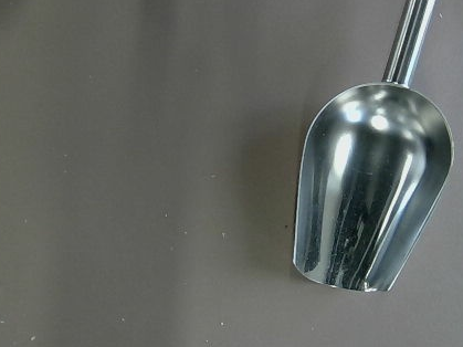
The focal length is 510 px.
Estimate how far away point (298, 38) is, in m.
0.372
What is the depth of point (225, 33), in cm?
37.0
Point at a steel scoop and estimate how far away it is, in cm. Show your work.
Pixel: (378, 149)
Endpoints: (342, 92), (452, 146)
Apparent size = √((452 - 342)² + (146 - 92)²) = 123 px
Actual size ≈ 8.0 cm
Distance = focal length · actual size / apparent size = 510 · 8.0 / 123 = 33.2 cm
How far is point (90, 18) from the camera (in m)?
0.367
